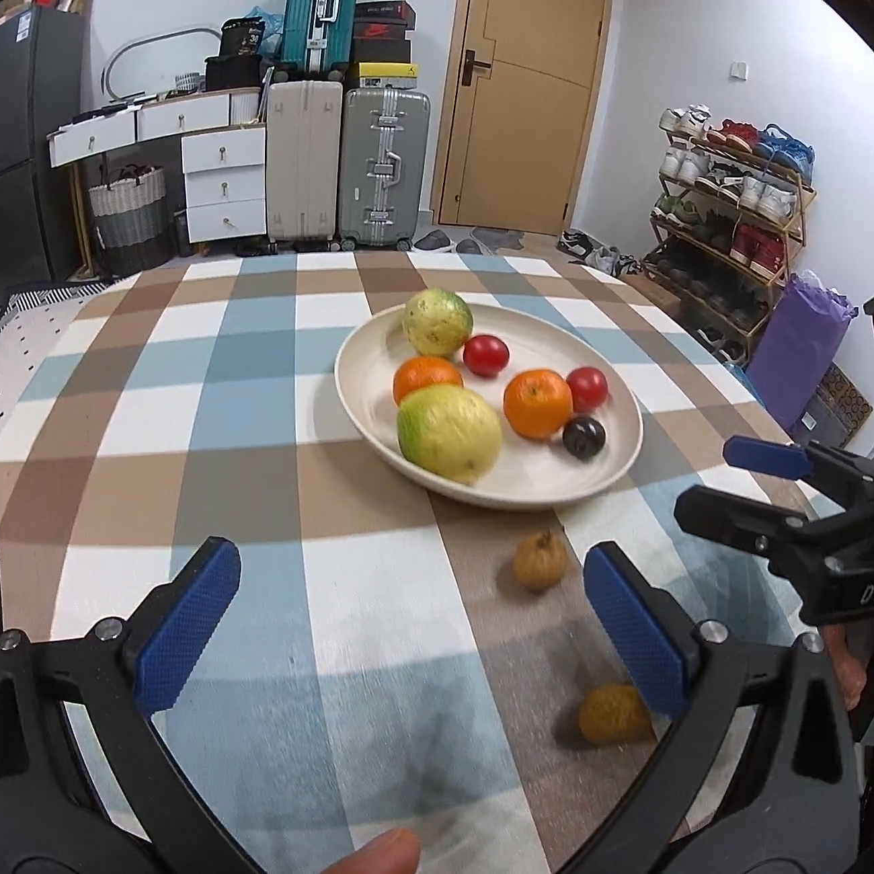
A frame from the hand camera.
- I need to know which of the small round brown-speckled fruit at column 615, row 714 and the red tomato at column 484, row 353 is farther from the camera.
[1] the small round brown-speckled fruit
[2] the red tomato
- 2
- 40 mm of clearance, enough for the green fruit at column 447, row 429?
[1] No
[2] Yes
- 1
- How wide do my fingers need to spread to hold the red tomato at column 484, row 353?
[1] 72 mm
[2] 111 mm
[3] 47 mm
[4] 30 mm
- 4
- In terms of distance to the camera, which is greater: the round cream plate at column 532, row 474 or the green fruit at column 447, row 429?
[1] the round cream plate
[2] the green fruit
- 1
